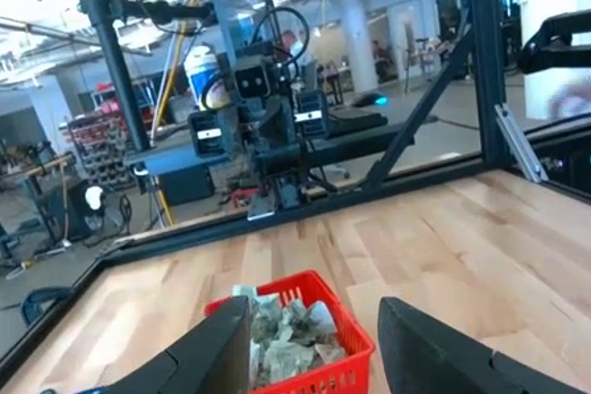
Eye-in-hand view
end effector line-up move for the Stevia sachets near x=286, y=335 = 0 centimetres left, 14 centimetres down
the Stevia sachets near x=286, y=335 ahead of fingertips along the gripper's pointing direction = 21 centimetres
